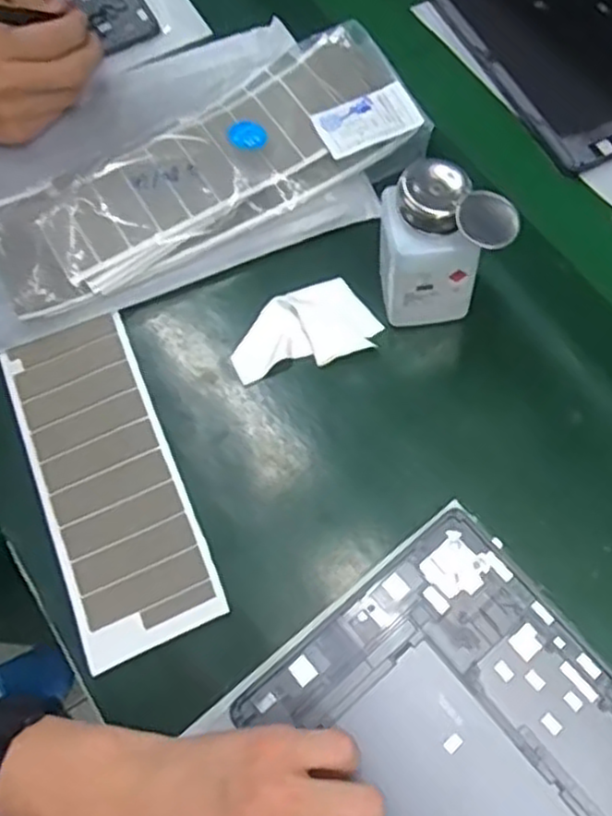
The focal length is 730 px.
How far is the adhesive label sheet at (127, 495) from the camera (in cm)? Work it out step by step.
Endpoints: (54, 335), (162, 644)
Physical size ≈ 19.7 cm
Size in pixels = sqrt((162 - 54)^2 + (644 - 335)^2) = 327 px
Distance = focal length * physical size / size in pixels = 730 * 19.7 / 327 = 44.0 cm
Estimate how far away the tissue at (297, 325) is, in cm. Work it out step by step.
Endpoints: (231, 361), (375, 315)
Physical size ≈ 9.7 cm
Size in pixels = sqrt((375 - 231)^2 + (361 - 315)^2) = 151 px
Distance = focal length * physical size / size in pixels = 730 * 9.7 / 151 = 46.9 cm
